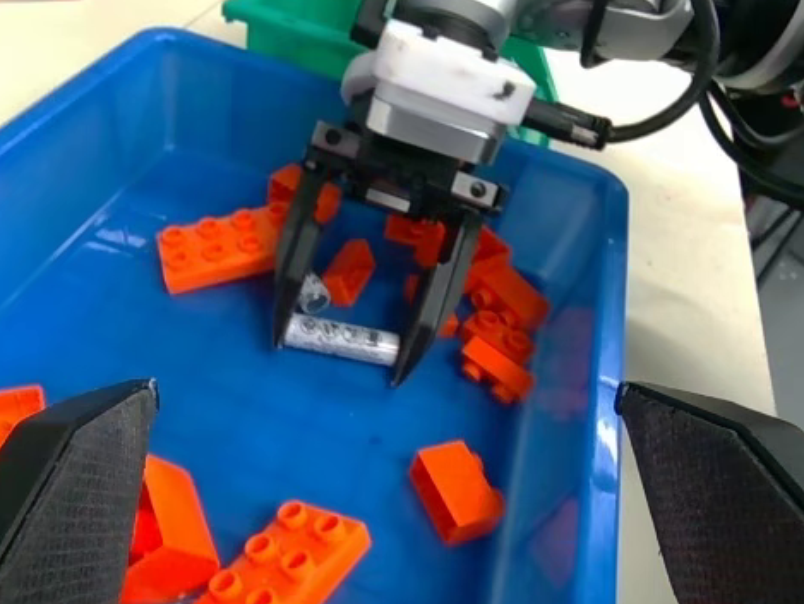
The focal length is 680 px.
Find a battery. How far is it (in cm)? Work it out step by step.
Position in the image: (318, 335)
Edge pixels: (286, 328), (399, 351)
Apparent span = √((399 − 286)² + (351 − 328)²) = 115 px
Actual span ≈ 4.5 cm
Depth = focal length × actual span / apparent span = 680 × 4.5 / 115 = 26.6 cm
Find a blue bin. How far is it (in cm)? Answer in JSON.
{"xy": [12, 271], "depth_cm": 25.9}
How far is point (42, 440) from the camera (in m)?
0.072
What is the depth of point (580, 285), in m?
0.272
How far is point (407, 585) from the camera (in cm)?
21.2
